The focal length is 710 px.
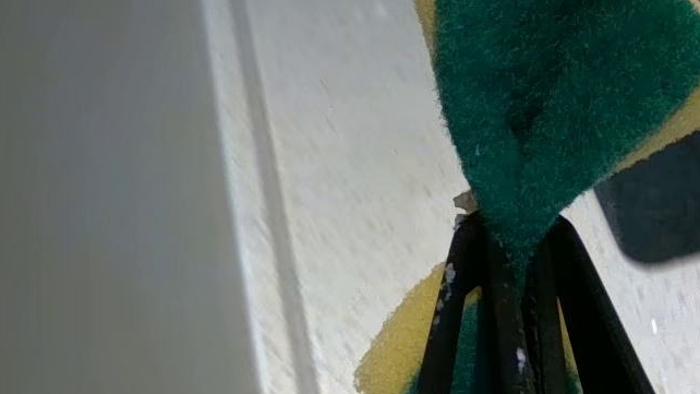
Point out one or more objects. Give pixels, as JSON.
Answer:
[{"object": "green-and-yellow sponge", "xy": [559, 67]}]

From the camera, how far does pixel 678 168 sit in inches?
13.70

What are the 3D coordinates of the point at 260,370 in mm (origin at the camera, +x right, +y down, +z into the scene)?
(-40, 78, 321)

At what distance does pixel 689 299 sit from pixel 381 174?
0.166m

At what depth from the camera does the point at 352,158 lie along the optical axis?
386 mm

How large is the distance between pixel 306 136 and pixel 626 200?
174 mm

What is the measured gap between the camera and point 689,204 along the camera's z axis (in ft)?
1.099

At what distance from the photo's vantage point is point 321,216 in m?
0.370

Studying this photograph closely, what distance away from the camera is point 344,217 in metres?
0.367

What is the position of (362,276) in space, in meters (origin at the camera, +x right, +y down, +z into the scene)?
(0.007, 0.039, 0.347)

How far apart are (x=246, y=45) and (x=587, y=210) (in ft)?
0.739

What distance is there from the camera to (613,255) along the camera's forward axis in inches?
12.79

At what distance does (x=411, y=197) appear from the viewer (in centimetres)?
36.5

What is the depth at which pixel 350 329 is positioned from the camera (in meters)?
0.334

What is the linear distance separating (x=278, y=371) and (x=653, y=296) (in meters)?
0.175
